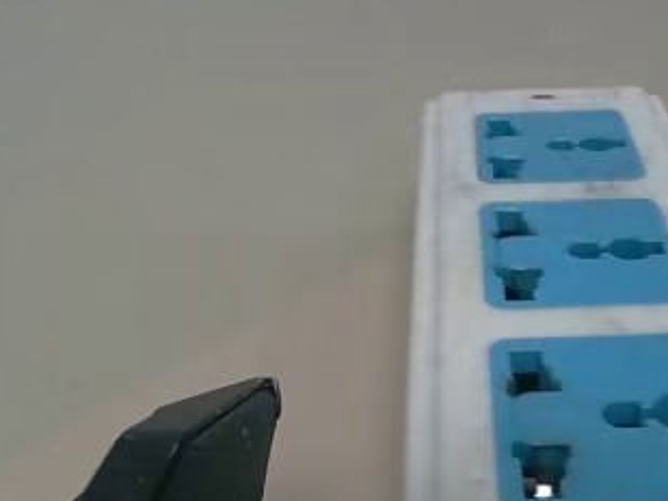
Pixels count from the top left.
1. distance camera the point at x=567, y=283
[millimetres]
133 millimetres.
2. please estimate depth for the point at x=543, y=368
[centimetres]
11.7 centimetres.
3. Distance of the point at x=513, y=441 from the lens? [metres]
0.106 metres.
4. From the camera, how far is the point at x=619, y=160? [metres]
0.164 metres.
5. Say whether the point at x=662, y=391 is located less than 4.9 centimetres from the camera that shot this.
No.
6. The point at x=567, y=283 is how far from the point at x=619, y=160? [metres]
0.043 metres.
